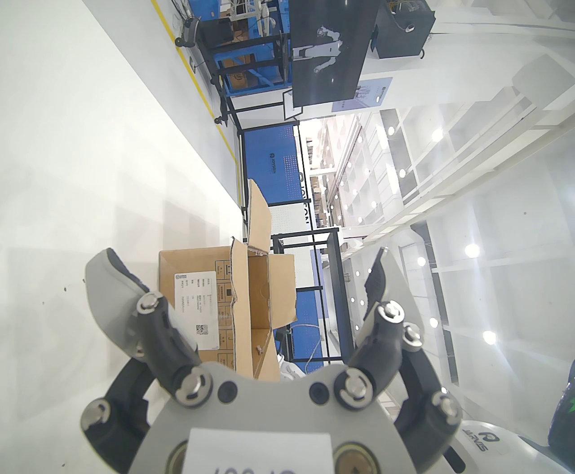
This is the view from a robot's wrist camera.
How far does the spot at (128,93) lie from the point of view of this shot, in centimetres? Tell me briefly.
The range from the camera to the spot at (128,93) is 32.4cm.

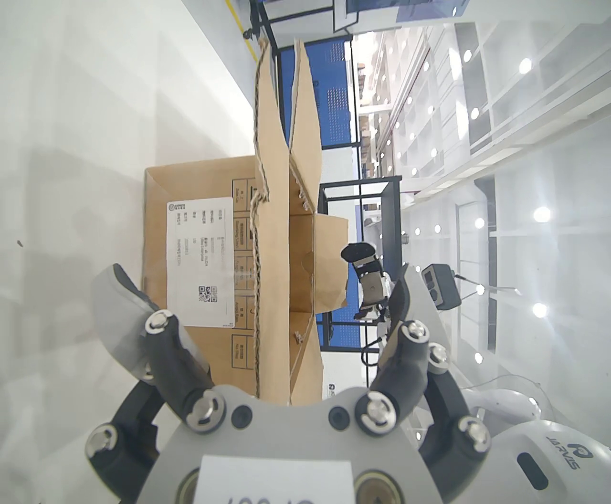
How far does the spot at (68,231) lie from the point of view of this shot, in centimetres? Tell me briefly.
The range from the camera to the spot at (68,231) is 17.0cm.

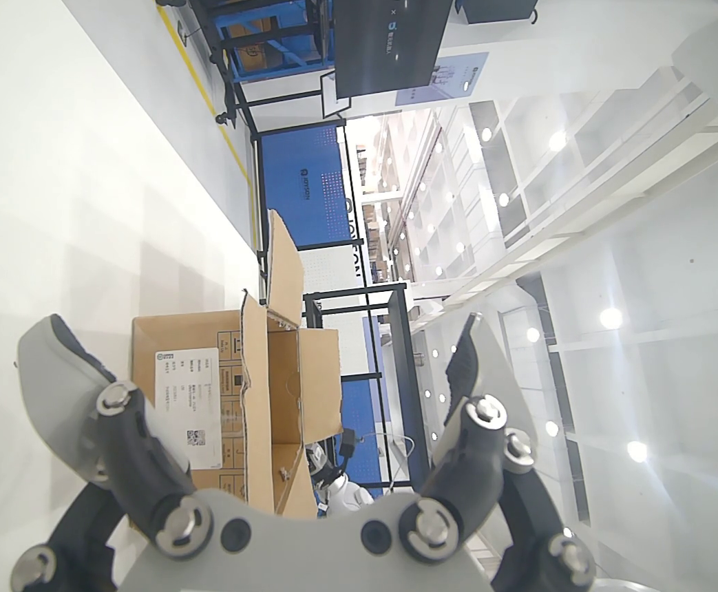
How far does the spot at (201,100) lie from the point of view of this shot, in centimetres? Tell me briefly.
The range from the camera to the spot at (201,100) is 222.5cm.

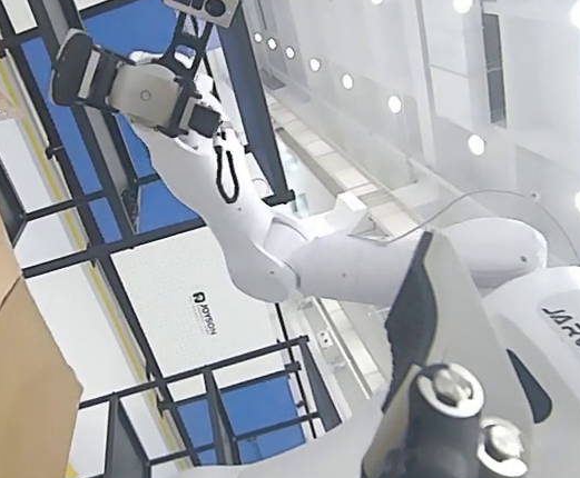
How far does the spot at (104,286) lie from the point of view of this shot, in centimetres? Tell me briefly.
The range from the camera to the spot at (104,286) is 325.8cm.

